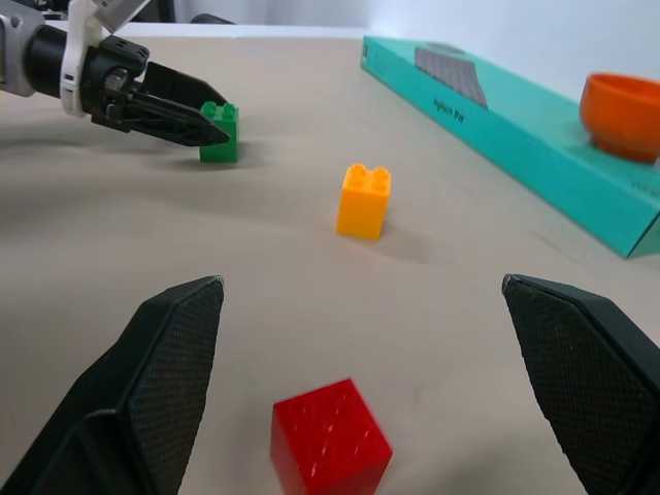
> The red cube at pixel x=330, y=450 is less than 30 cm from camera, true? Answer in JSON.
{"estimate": true}
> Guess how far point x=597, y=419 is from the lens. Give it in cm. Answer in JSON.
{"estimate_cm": 6.7}
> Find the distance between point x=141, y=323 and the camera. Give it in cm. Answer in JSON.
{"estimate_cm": 7.0}
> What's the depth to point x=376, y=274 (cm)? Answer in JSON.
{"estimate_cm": 24.5}
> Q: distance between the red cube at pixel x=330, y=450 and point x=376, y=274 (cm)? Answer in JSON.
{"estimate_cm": 13.1}
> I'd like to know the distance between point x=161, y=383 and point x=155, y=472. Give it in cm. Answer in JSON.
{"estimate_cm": 1.3}
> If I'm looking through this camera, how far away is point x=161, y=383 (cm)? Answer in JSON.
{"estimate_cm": 6.5}
